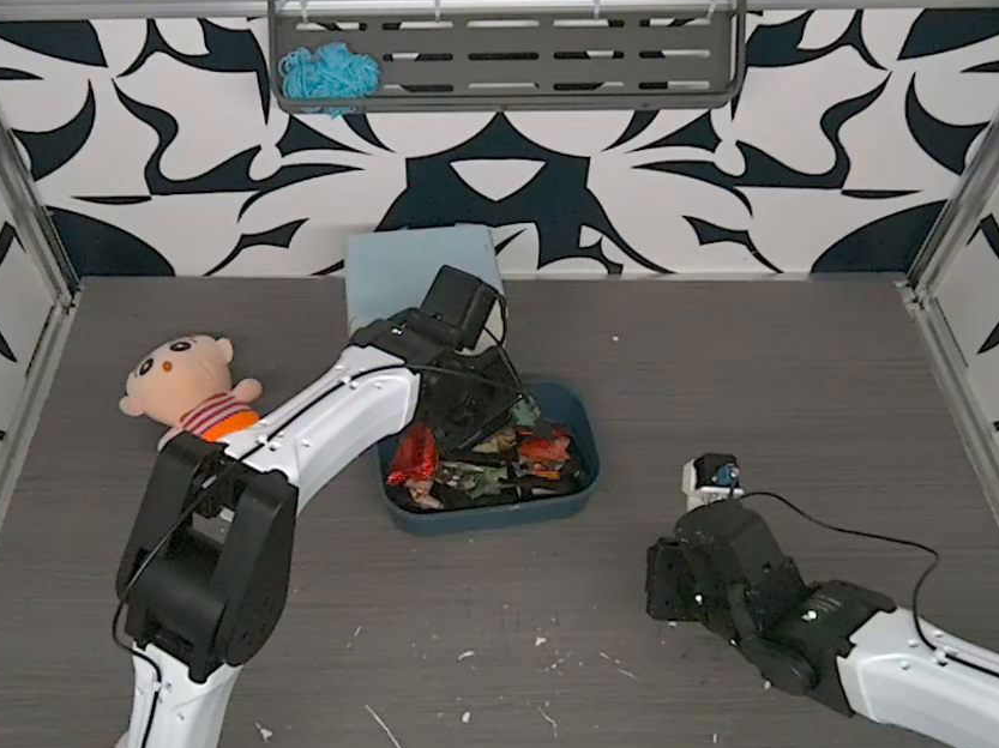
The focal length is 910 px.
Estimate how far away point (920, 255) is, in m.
1.24
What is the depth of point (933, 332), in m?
1.23
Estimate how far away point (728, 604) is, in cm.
67.0
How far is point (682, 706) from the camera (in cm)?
87.9
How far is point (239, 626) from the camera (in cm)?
54.6
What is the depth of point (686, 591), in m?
0.77
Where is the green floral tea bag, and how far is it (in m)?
(497, 481), 0.969 m
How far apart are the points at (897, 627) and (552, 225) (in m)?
0.73
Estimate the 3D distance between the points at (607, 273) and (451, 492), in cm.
45.2
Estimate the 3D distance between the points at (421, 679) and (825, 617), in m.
0.41
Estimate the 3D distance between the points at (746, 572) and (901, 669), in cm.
12.2
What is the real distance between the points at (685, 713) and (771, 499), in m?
0.24
